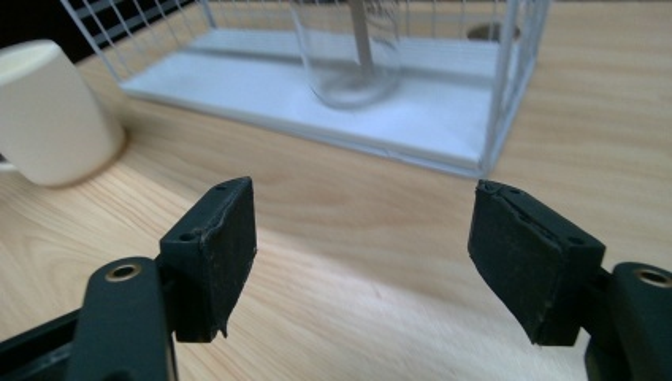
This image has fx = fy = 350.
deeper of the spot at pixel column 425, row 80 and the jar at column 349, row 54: the spot at pixel column 425, row 80
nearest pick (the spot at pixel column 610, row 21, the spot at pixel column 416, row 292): the spot at pixel column 416, row 292
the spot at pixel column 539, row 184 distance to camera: 19.9 cm
